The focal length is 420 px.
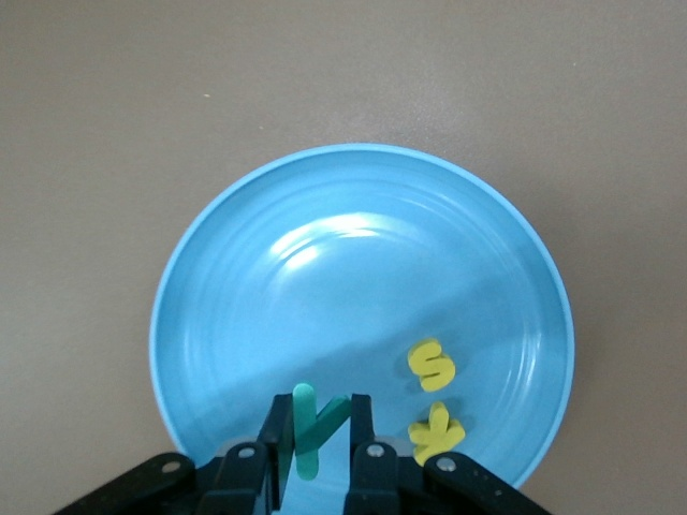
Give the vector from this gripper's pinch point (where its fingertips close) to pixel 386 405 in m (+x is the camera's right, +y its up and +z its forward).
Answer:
(0.031, -0.012, 0.052)

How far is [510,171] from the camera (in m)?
0.206

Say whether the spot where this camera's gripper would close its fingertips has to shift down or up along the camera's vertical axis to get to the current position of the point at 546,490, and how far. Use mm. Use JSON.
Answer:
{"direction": "down", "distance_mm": 63}

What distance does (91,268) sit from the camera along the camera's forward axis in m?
0.219

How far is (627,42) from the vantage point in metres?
0.197

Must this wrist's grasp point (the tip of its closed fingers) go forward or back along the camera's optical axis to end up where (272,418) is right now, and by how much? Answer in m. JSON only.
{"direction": "back", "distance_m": 0.024}

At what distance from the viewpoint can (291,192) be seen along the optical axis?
0.196 meters

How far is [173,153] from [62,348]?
0.402ft

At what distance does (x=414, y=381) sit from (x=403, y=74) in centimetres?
15.4

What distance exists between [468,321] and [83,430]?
21.9cm

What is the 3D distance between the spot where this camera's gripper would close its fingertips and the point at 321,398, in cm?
5.3

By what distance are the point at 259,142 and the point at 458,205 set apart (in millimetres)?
103

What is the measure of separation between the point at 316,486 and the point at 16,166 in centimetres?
22.8

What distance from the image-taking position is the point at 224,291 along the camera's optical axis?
20.8 centimetres

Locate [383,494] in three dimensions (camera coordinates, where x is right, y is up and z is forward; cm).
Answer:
(0.8, -5.2, 9.2)

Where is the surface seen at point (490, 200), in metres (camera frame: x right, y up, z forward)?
(0.064, 0.028, 0.186)

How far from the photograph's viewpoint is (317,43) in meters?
0.202

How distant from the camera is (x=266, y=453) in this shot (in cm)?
11.9

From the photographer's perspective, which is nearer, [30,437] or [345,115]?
[345,115]

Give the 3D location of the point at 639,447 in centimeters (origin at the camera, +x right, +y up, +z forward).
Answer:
(15.6, -9.9, 22.0)

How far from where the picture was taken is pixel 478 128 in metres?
0.204

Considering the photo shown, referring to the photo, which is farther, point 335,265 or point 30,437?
point 30,437

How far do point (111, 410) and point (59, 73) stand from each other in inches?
7.04

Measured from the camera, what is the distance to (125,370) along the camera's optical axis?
225mm

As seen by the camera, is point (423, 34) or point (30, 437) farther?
point (30, 437)
